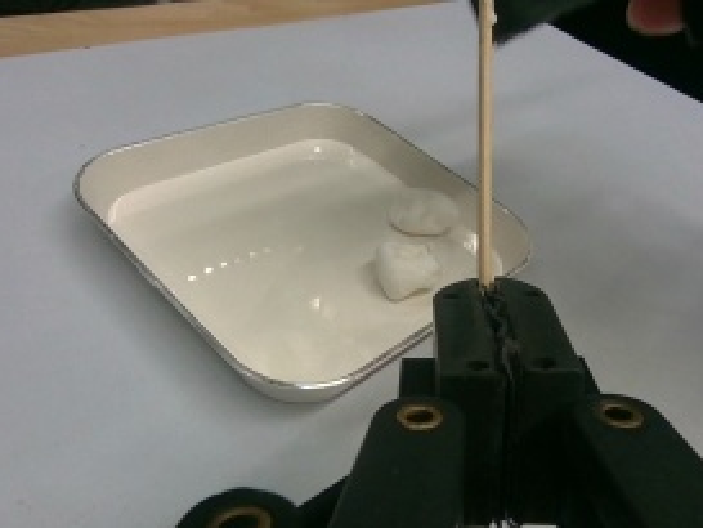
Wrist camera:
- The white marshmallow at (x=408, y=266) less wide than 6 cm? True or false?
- True.
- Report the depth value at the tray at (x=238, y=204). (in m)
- 0.253 m.
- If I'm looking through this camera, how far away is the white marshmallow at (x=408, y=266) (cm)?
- 22.9 cm.
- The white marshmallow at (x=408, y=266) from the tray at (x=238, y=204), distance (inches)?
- 3.4 in.
